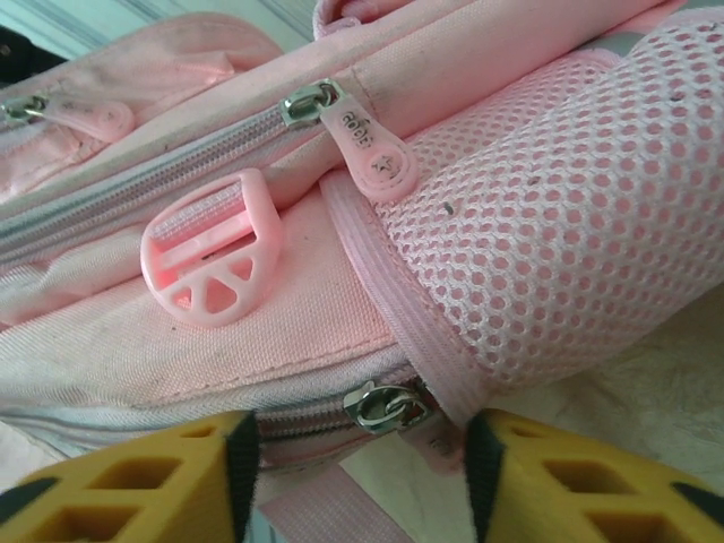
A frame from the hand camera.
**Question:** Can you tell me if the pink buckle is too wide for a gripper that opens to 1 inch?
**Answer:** yes

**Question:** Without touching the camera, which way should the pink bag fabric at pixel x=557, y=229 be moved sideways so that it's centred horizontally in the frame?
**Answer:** left

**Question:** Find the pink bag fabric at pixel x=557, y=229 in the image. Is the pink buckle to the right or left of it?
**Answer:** left

